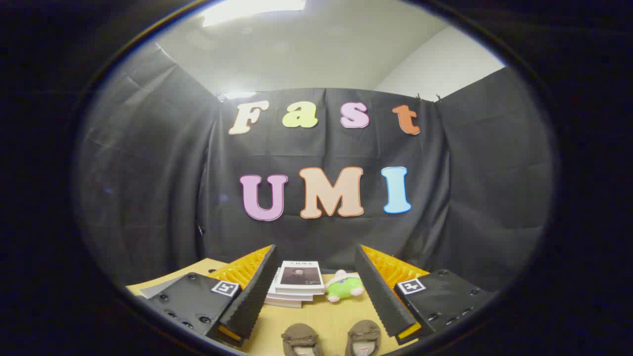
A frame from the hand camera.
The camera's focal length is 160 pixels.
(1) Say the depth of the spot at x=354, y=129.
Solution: Roughly 37.9 inches.
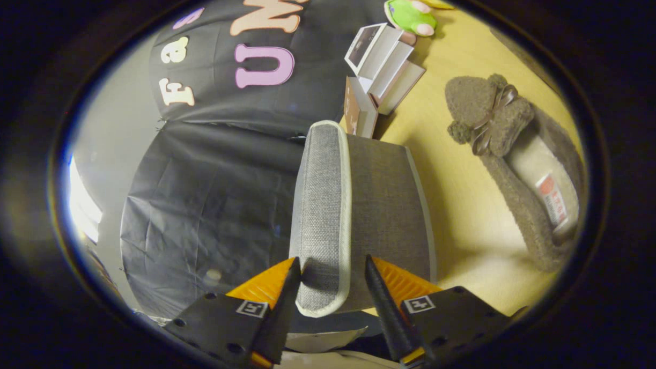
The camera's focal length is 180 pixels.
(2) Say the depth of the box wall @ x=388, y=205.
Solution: Roughly 8.1 inches.
